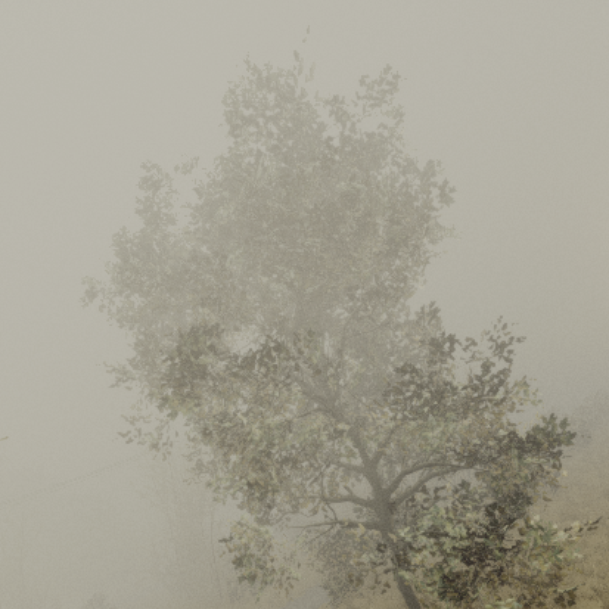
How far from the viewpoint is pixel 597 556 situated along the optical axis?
12141 mm

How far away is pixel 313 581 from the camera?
2281 cm

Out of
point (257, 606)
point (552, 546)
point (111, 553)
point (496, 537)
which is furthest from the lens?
point (111, 553)

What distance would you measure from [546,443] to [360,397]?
8482 mm

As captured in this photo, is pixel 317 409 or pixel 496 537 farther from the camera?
pixel 317 409

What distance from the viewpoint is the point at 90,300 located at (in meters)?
15.0

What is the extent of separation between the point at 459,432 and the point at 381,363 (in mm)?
6262

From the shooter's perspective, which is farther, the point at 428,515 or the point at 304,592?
the point at 304,592

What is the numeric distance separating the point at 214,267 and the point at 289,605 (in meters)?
17.3

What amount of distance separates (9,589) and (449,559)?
108ft

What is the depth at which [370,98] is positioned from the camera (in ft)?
42.7

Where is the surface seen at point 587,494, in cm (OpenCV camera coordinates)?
(1134, 766, 1808)

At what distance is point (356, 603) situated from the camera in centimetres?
1549

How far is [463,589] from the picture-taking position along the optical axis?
32.0 feet

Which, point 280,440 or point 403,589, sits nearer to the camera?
point 280,440

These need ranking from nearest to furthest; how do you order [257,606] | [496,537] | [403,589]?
[496,537]
[403,589]
[257,606]

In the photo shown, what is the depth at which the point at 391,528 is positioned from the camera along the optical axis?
13.1 meters

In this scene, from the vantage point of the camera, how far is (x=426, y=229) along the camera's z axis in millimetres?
13278
